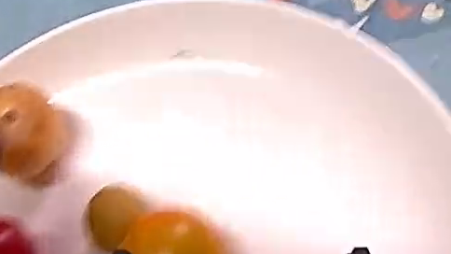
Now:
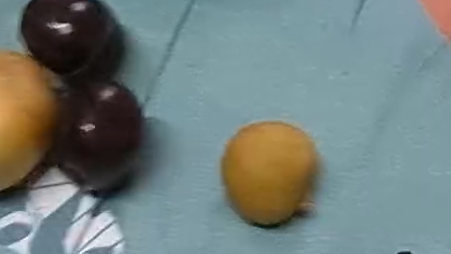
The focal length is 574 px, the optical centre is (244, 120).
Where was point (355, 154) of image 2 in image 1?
out of view
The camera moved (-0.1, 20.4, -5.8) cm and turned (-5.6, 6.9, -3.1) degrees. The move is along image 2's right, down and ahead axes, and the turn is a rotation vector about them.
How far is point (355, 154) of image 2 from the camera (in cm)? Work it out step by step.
Same point in image 1: out of view, so can't triangulate
Depth ≈ 17.3 cm
